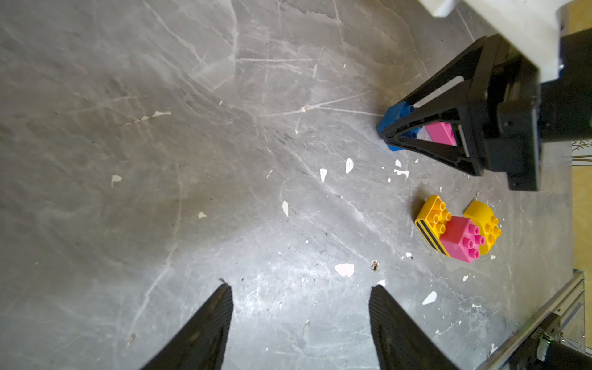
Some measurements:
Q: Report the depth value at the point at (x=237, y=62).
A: The estimated depth of the point at (x=237, y=62) from the camera is 14.6 cm.
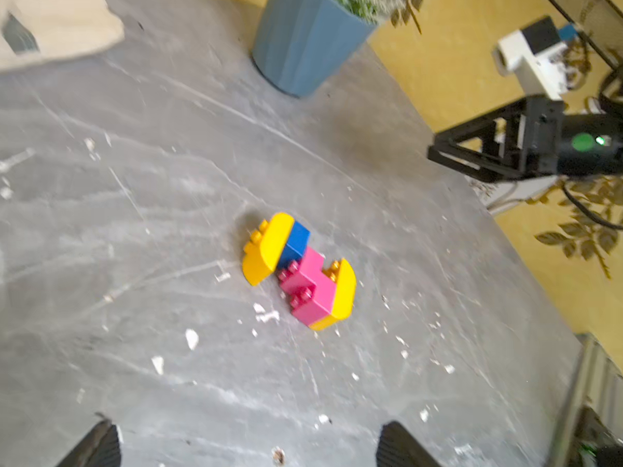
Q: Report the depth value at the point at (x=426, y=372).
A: The estimated depth of the point at (x=426, y=372) from the camera is 38.4 cm.
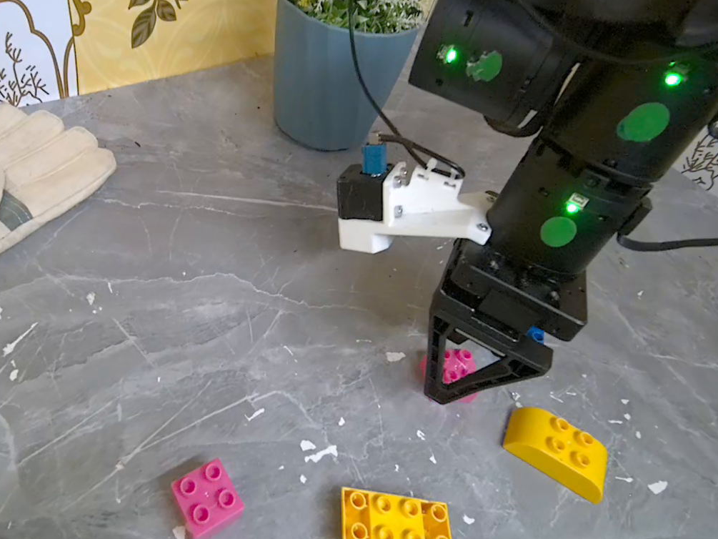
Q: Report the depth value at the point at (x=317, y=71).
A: The estimated depth of the point at (x=317, y=71) from the camera is 45.0 cm.
